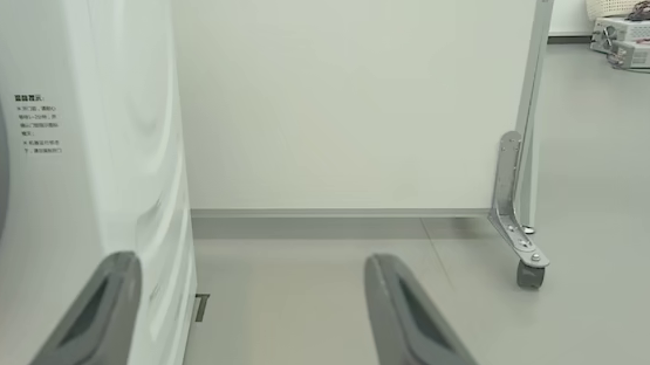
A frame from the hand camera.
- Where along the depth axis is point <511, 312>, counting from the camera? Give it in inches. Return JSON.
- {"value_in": 39.3}
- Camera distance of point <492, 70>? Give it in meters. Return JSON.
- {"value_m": 1.087}
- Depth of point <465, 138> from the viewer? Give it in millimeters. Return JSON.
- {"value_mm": 1134}
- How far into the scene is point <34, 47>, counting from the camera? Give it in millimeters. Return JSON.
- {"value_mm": 400}
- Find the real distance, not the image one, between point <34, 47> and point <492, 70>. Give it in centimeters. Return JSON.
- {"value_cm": 84.6}
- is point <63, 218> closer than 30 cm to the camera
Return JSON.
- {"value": false}
